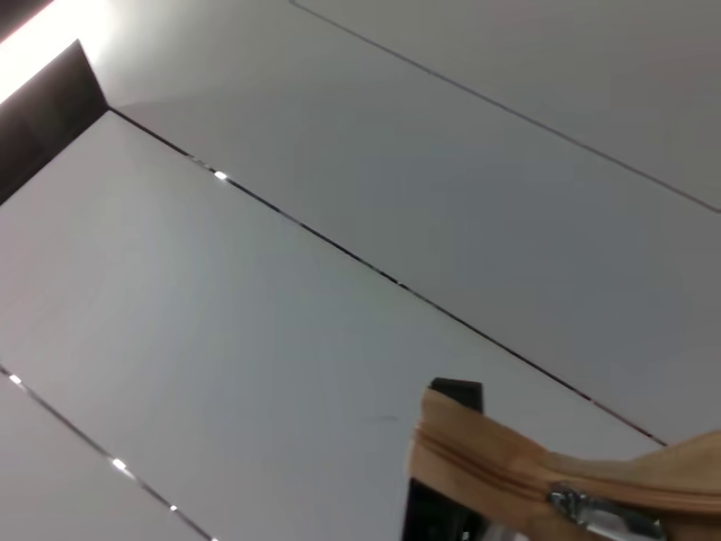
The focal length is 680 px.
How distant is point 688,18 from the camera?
432 mm

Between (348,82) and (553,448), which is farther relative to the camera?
(553,448)

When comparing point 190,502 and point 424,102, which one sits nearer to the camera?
point 424,102

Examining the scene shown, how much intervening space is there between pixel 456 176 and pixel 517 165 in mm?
81

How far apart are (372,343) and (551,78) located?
0.467 metres

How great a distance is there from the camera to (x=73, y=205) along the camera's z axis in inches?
40.58

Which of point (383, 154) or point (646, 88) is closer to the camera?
point (646, 88)

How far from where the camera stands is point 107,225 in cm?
101.1

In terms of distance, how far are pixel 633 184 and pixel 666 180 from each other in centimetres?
2.8

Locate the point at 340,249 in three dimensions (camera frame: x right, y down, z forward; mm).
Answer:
(-39, -32, 966)

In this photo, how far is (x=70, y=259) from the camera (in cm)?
98.7

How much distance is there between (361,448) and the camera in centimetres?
84.3

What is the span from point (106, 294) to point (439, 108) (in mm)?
570

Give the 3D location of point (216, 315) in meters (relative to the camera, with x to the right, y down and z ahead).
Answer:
(-0.207, 0.059, 0.935)

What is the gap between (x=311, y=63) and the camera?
70.1 cm

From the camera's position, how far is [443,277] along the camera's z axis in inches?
33.78

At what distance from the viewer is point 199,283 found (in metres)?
0.958

